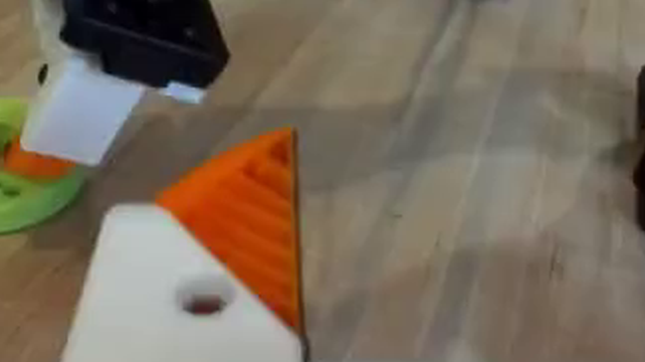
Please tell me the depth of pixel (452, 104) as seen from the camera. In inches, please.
Approximately 19.8 inches.
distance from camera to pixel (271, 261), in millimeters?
I'd say 122 millimeters.
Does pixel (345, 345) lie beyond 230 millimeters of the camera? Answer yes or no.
yes
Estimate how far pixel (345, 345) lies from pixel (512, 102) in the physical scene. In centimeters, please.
Looks like 25.4 centimeters.
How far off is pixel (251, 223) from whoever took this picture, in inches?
5.2 inches or so.
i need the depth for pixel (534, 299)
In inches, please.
15.0 inches or so.
